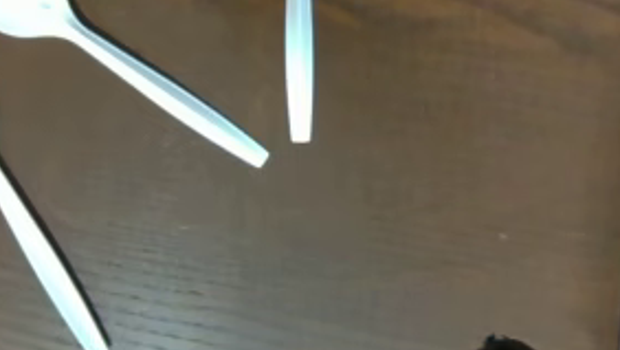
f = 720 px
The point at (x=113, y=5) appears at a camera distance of 301 mm.
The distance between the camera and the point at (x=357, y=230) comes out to 319 mm.
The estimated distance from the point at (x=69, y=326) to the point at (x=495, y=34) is 226 mm.
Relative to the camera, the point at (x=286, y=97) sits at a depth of 312 mm.
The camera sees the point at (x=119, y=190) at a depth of 307 mm.
